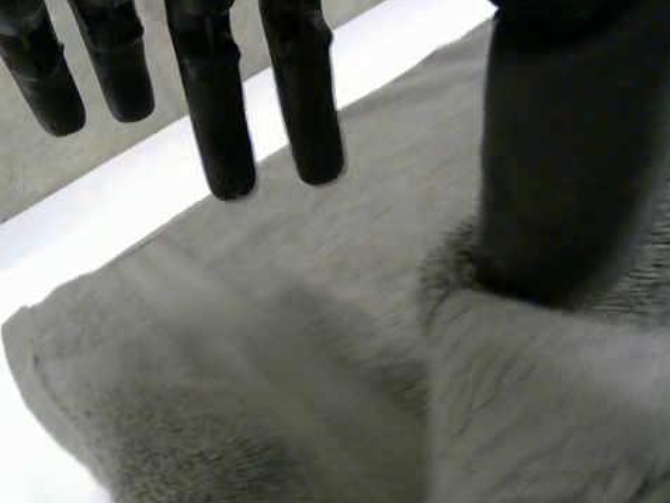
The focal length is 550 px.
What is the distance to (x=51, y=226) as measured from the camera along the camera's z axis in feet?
1.570

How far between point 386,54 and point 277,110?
14.6 cm

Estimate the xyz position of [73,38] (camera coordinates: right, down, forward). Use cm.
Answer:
(-26.1, -21.3, 53.9)

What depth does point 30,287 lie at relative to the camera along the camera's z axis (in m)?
0.390

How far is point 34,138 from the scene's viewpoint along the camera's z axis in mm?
539

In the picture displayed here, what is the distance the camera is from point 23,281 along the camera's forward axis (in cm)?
40.0

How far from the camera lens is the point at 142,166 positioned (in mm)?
537

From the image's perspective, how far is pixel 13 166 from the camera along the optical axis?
1.747ft

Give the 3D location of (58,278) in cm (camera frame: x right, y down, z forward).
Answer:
(-20.5, 2.0, 39.3)

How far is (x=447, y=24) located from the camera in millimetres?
646

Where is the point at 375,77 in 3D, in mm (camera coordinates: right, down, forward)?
(40, -174, 565)

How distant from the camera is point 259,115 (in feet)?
1.836

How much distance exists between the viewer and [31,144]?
0.538 m
